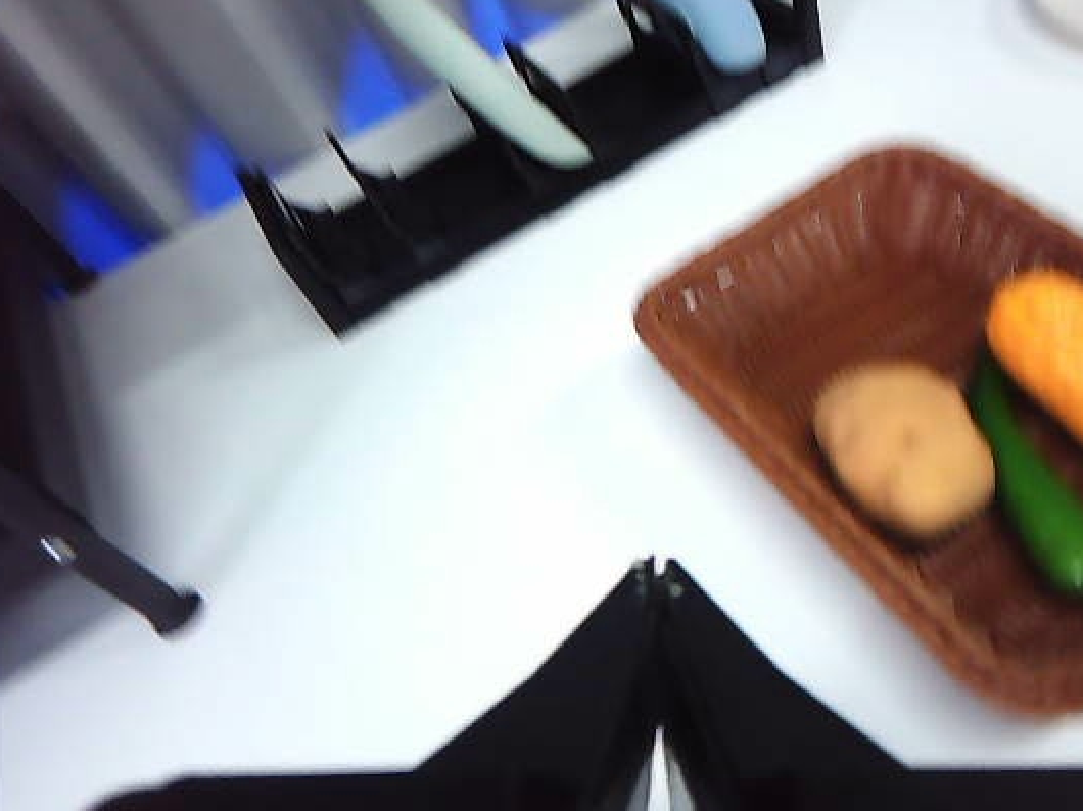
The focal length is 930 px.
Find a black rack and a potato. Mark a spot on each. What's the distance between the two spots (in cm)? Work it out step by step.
Black rack: pixel (352, 258), depth ≈ 65.6 cm
Potato: pixel (898, 434), depth ≈ 39.0 cm
Offset across the image ≈ 33.7 cm
Depth offset = 65.6 - 39.0 = 26.6 cm
Total distance = sqrt(offset across the image^2 + depth offset^2) = sqrt(33.7^2 + 26.6^2) = 42.9 cm
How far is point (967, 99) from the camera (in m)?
0.626
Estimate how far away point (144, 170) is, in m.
0.712
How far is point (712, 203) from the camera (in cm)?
62.4
